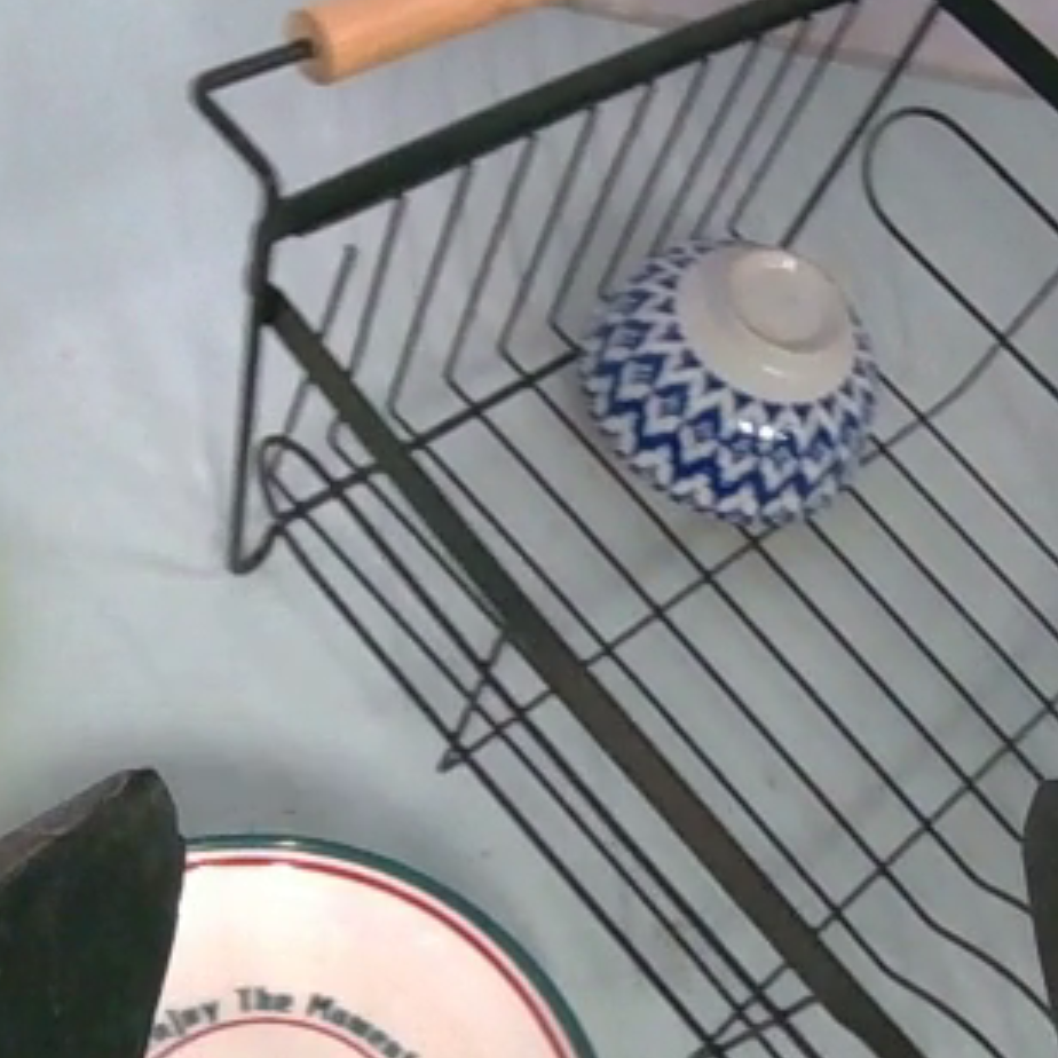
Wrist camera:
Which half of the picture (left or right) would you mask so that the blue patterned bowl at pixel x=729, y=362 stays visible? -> left
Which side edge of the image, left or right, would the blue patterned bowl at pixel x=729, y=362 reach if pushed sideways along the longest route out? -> left
